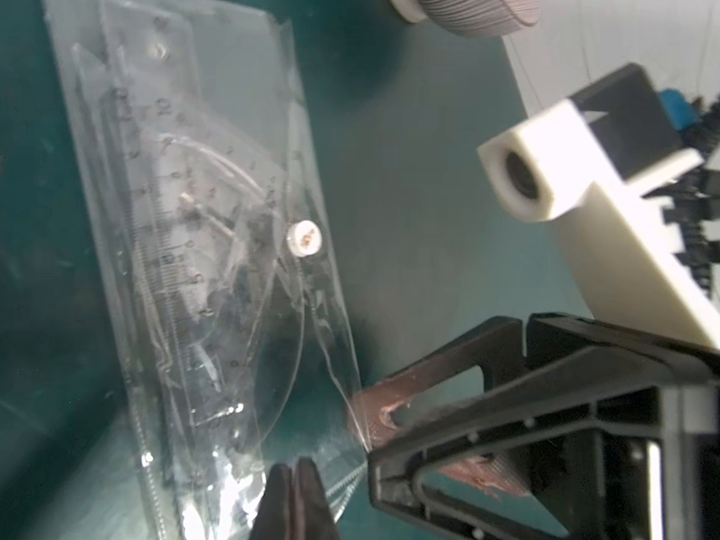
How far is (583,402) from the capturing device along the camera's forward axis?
12.7 cm

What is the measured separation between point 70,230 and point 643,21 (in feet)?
1.511

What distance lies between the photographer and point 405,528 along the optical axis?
7.74 inches

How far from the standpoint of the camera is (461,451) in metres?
0.132

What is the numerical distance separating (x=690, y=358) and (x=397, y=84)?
0.572 feet

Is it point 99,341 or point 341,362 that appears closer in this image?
point 99,341

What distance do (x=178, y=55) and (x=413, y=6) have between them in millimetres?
158

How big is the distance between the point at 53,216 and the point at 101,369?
0.128ft

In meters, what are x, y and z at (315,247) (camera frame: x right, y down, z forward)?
(-0.019, -0.009, 0.171)

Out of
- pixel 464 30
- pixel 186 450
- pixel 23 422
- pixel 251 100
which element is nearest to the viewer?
pixel 23 422

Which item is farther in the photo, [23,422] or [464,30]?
[464,30]

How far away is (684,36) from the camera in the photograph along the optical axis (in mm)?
385

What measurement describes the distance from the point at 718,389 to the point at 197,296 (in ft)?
0.460

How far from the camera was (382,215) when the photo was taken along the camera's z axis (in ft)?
0.697

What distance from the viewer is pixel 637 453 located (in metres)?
0.123

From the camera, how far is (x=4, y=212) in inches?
3.47

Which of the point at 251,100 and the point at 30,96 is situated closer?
the point at 30,96

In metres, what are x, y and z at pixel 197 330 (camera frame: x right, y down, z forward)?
(-0.051, 0.017, 0.125)

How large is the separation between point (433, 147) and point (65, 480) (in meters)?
0.234

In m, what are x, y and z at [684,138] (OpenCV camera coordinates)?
(0.098, -0.039, 0.148)

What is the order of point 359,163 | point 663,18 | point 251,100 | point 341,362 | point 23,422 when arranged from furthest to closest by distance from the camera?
point 663,18, point 359,163, point 341,362, point 251,100, point 23,422

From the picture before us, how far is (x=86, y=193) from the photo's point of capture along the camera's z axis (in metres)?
0.103

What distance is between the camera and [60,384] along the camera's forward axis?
0.311 ft
